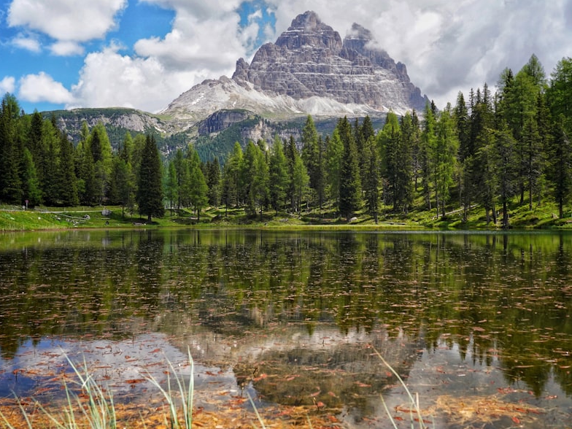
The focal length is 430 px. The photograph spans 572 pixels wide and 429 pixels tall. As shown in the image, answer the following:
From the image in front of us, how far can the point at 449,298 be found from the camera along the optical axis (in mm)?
14620

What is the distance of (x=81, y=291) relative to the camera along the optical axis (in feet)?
56.8

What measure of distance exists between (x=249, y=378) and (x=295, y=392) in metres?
1.15

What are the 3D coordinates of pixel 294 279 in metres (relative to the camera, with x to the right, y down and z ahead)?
(0.41, 2.99, 19.40)

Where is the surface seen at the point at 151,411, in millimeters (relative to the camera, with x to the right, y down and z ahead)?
(-2070, 3047, 6714)

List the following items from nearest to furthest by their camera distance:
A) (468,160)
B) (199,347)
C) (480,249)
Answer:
1. (199,347)
2. (480,249)
3. (468,160)

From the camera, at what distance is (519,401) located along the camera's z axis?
6520 mm

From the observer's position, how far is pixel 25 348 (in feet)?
33.4

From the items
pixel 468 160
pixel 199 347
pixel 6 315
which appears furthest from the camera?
pixel 468 160

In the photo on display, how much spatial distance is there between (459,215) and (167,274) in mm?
61033

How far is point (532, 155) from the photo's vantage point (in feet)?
198

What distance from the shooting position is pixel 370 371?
810 cm

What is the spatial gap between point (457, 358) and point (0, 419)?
811 centimetres

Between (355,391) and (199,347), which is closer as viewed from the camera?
(355,391)

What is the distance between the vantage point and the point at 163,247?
126ft

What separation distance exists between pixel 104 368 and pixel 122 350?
1261 millimetres

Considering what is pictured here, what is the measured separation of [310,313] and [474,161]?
6126 cm

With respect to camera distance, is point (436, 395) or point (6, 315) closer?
point (436, 395)

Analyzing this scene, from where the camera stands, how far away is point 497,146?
202 ft

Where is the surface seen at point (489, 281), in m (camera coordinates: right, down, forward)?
(8.64, 2.87, 17.50)

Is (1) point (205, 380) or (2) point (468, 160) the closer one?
(1) point (205, 380)

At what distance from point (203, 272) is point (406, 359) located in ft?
50.1

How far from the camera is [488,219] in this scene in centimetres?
6248
